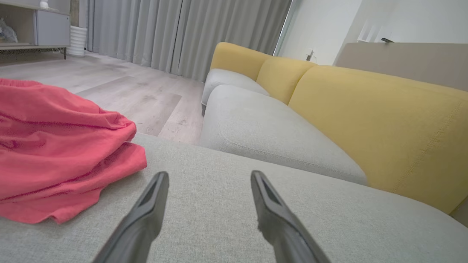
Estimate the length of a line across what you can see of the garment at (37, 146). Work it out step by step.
True size: about 14.1 cm
Opposite edges: (27, 222), (46, 85)
Apparent size = sqrt((46 - 27)^2 + (222 - 85)^2) = 138 px
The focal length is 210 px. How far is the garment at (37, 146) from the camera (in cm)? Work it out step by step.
Depth = focal length * true size / apparent size = 210 * 14.1 / 138 = 21.5 cm
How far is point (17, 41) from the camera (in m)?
1.880
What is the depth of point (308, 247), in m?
0.068
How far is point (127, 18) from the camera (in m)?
3.101
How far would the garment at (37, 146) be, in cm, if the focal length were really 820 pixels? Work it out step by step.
Depth = focal length * true size / apparent size = 820 * 14.1 / 138 = 83.8 cm
